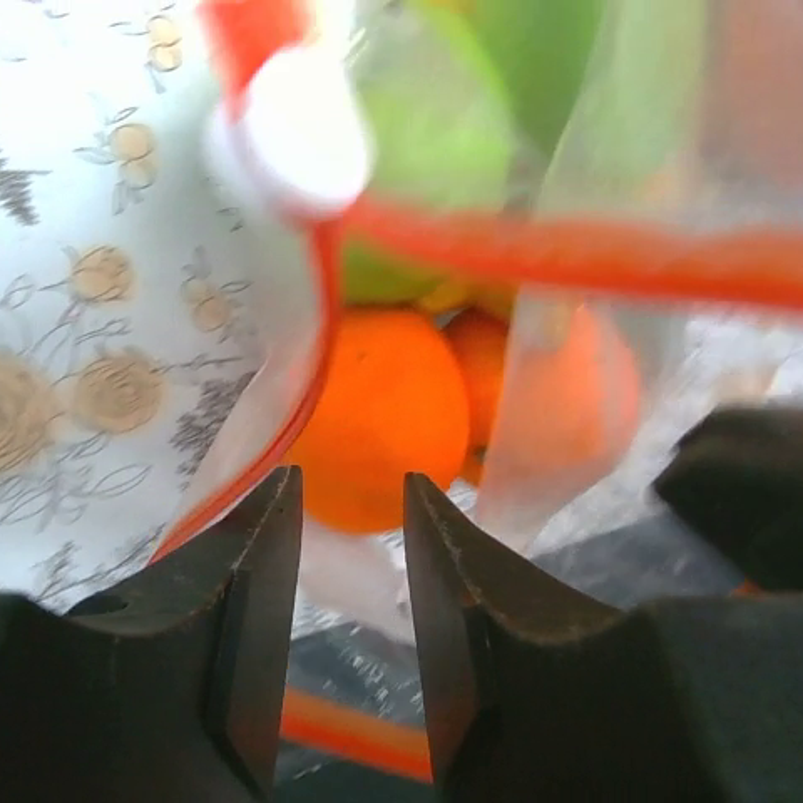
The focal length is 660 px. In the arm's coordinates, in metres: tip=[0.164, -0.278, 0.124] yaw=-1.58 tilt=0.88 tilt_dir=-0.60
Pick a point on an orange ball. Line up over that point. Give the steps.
Orange ball: at (390, 417)
Where the gripper would land: (191, 412)
Gap right in the image ~ 0.033 m
Gap up in the image ~ 0.007 m
Image right, in the arm's axes = (cos(yaw), sin(yaw)) = (cos(-1.58), sin(-1.58)) = (-0.009, -1.000)
Image up, in the arm's axes = (-sin(yaw), cos(yaw)) = (1.000, -0.009)
Move = gap right * image right + gap up * image up = 0.033 * (-0.009, -1.000) + 0.007 * (1.000, -0.009) = (0.007, -0.033) m
New position = tip + move = (0.164, -0.278) + (0.007, -0.033) = (0.171, -0.311) m
Distance to move = sqrt(0.007**2 + (-0.033)**2) = 0.034 m
Already lined up (within 0.02 m)? 0.034 >= 0.02, so no
